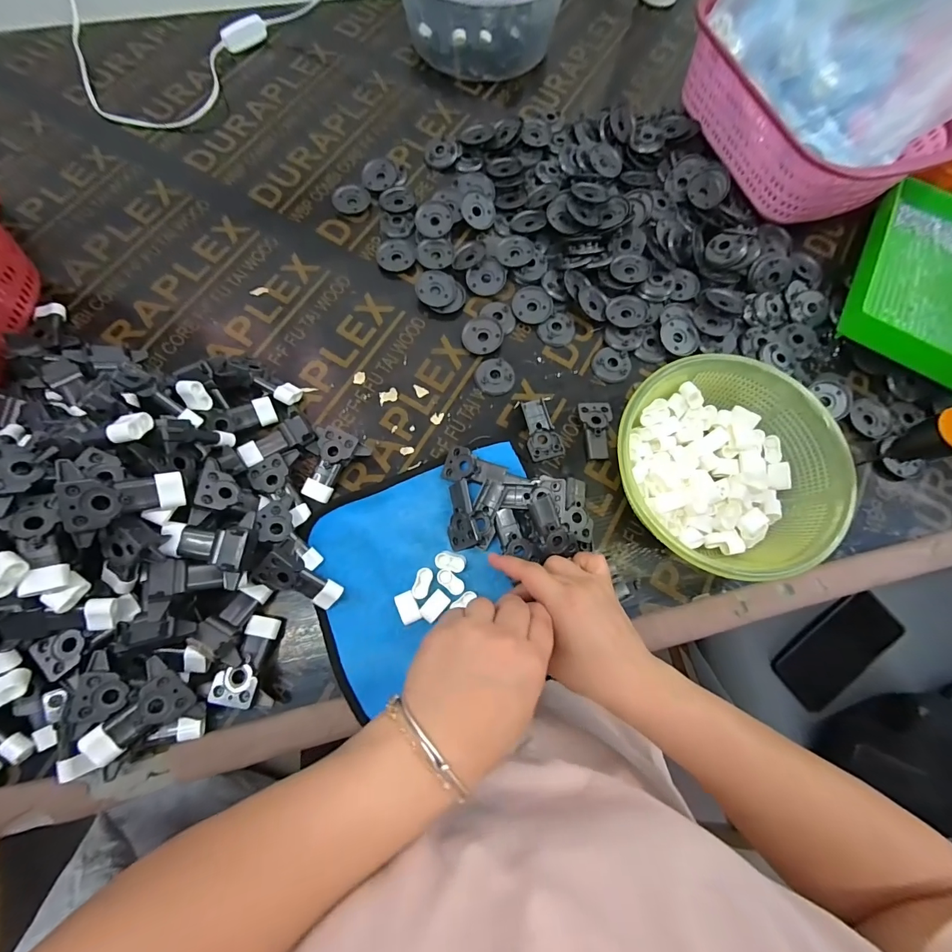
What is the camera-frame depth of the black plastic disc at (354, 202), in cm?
48.8
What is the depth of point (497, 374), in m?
0.431
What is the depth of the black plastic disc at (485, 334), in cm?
44.4
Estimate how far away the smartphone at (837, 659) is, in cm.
53.9
